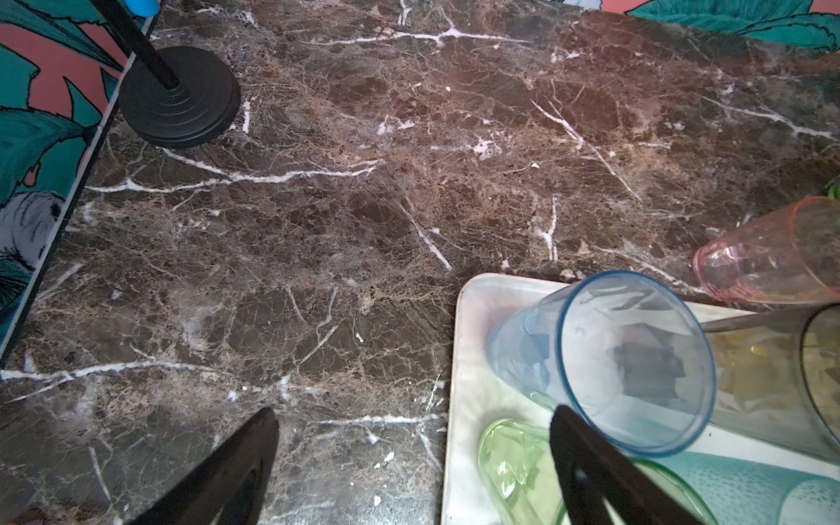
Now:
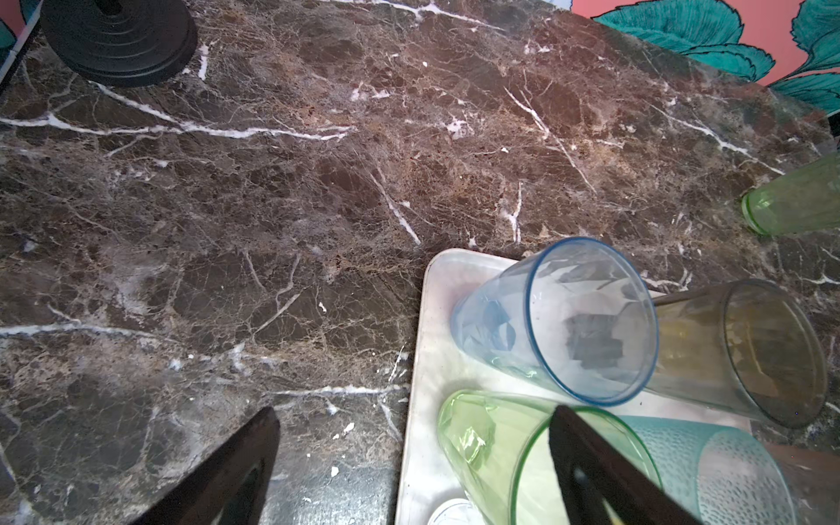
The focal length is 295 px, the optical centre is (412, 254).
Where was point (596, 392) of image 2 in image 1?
[647, 438]
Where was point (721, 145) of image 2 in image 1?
[795, 130]
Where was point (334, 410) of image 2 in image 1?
[374, 439]
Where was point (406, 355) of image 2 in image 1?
[442, 383]
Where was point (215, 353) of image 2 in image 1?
[265, 384]
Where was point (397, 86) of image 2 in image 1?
[421, 115]
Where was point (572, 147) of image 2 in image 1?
[611, 154]
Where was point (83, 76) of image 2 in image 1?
[152, 143]
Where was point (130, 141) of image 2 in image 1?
[189, 195]
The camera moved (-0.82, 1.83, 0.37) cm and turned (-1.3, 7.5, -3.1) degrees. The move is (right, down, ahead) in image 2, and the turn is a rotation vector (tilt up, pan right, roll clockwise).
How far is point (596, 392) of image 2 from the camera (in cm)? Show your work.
Match in image 1: (647, 438)
Lens distortion: small, but non-square pixels can throw off triangulation
Depth ≈ 15.6 cm
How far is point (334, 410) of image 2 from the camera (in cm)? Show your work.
Match in image 1: (374, 439)
Lens distortion: small, but non-square pixels can throw off triangulation
Depth ≈ 24.4 cm
